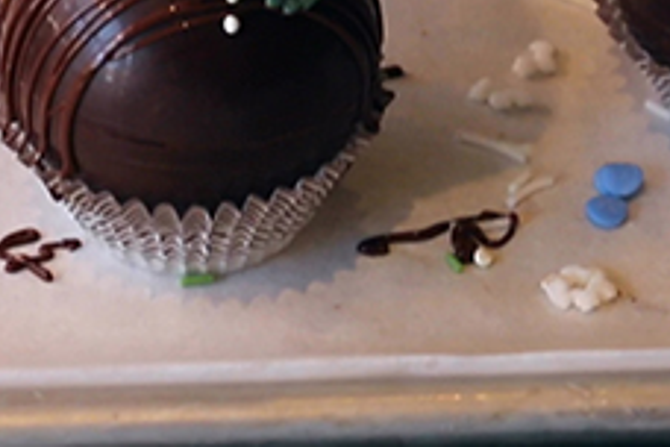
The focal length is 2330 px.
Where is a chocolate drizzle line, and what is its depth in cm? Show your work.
Location: (456, 236)
Edges: (357, 248), (515, 227)
Size in pixels = √((515 − 357)² + (248 − 227)²) = 159 px
True size ≈ 2.5 cm
Depth = focal length × true size ÷ size in pixels = 2330 × 2.5 ÷ 159 = 36.6 cm
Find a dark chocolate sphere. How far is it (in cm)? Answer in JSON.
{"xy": [189, 48], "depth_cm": 33.2}
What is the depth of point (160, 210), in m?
0.348
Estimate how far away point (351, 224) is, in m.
0.374
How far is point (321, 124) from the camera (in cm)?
34.5
